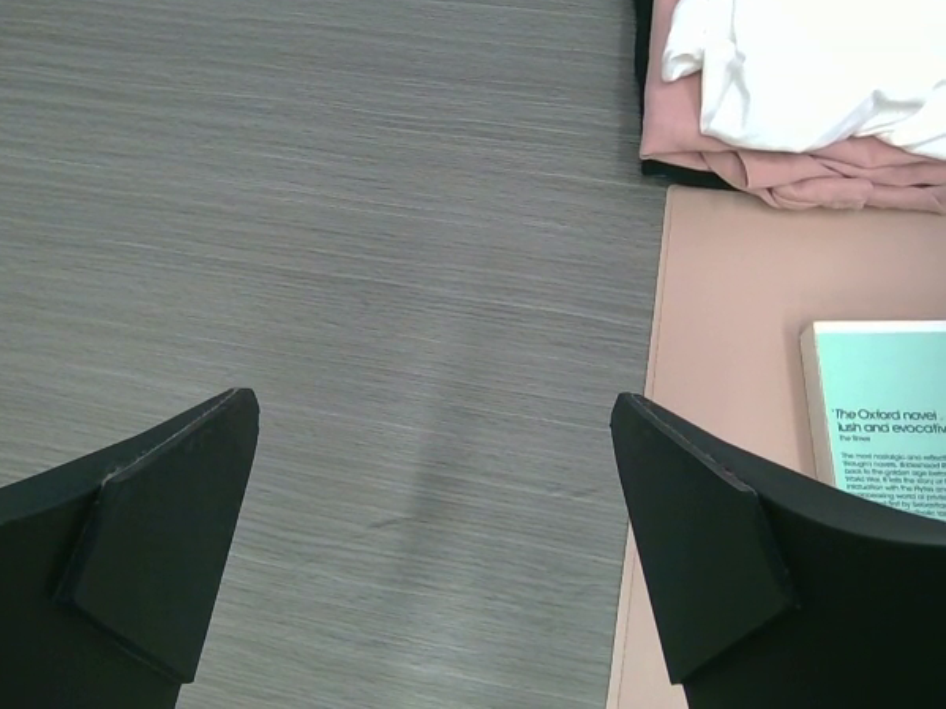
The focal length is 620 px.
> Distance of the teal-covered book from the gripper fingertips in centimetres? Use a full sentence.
From the end effector fingertips to the teal-covered book it is 27.2 cm.
